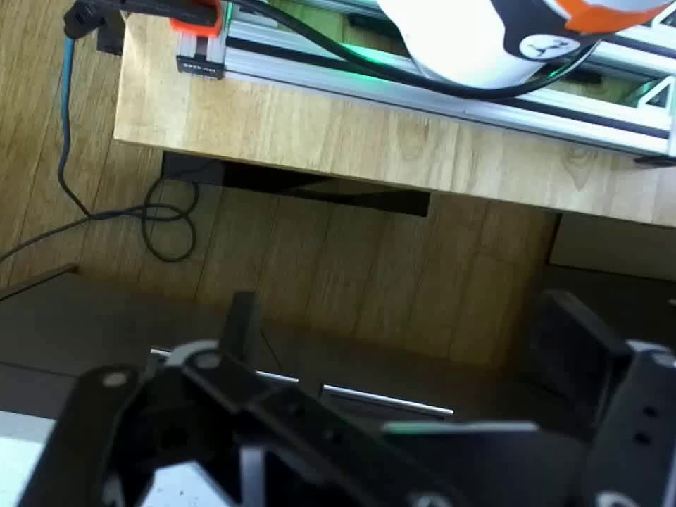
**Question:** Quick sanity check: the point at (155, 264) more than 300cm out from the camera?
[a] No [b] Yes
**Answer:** [a] No

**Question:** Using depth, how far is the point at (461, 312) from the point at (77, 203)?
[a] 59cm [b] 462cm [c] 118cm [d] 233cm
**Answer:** [c] 118cm

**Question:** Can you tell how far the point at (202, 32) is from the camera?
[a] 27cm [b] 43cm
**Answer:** [b] 43cm

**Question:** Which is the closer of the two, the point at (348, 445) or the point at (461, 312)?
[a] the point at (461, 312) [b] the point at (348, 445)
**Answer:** [b] the point at (348, 445)

